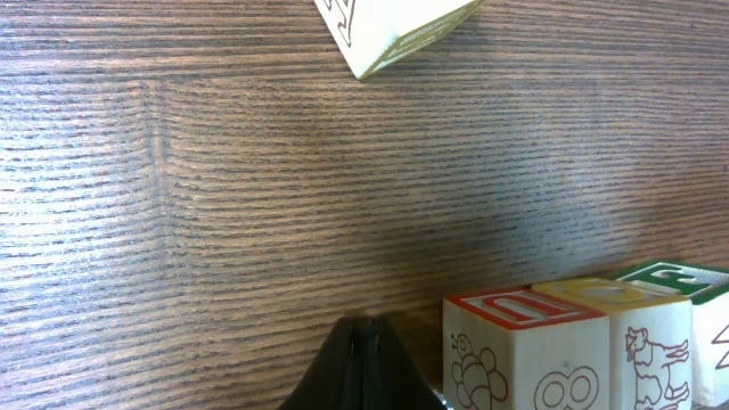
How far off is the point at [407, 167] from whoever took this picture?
4.1 in or so.
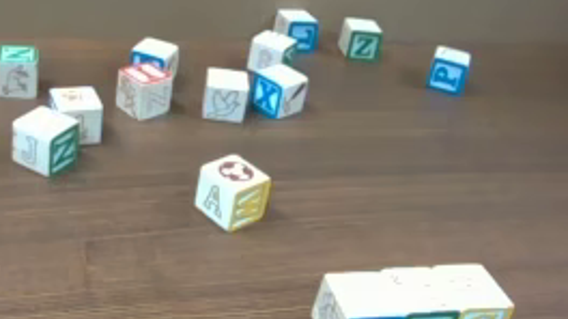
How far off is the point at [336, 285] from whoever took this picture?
13.5 in or so.
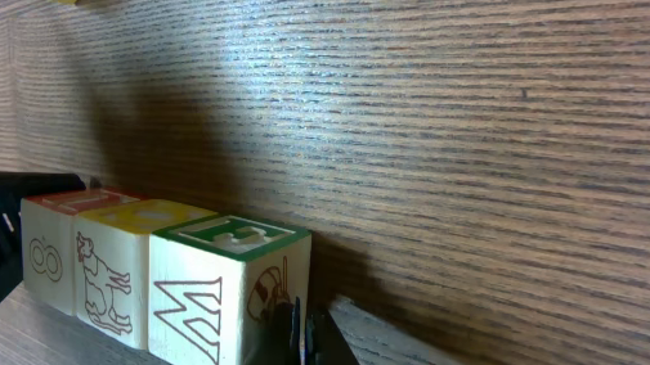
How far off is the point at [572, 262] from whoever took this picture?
3.2 in or so.
